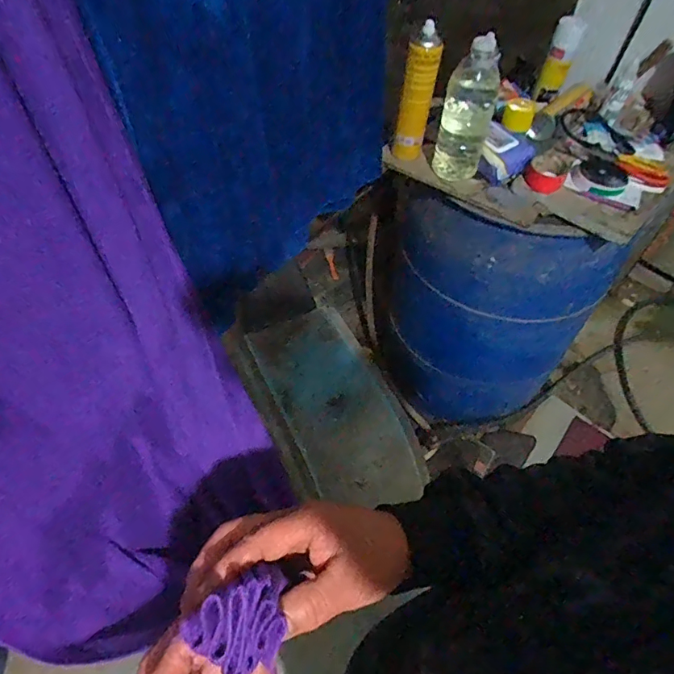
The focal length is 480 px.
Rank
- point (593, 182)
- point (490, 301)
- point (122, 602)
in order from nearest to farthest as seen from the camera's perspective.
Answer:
point (122, 602)
point (593, 182)
point (490, 301)

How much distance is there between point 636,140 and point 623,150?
0.042 meters

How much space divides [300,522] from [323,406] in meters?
1.015

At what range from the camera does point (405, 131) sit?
1019 mm

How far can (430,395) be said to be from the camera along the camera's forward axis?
1.671 meters

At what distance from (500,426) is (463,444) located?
0.461 feet

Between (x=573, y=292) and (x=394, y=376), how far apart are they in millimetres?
746

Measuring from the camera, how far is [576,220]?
3.113ft

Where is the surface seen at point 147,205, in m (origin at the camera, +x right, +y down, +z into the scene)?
(-0.170, -0.118, 0.431)

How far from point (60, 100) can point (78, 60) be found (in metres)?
0.032

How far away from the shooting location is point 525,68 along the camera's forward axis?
51.17 inches

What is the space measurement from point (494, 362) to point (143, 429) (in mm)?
1118

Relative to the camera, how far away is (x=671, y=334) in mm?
1871

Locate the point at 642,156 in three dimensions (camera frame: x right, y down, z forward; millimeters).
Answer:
(653, -385, 1024)

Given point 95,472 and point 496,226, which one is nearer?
point 95,472

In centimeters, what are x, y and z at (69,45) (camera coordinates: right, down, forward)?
(-19.6, -21.3, 35.1)

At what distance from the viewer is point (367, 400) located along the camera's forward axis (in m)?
1.354

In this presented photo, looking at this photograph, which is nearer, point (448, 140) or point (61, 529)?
point (61, 529)

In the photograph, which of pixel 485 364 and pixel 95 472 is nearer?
pixel 95 472

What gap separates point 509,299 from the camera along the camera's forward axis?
1186mm

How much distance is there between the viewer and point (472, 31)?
82.4cm

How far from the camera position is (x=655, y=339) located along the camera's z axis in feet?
6.247

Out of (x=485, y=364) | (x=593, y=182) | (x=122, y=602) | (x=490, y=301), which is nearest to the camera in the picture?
(x=122, y=602)
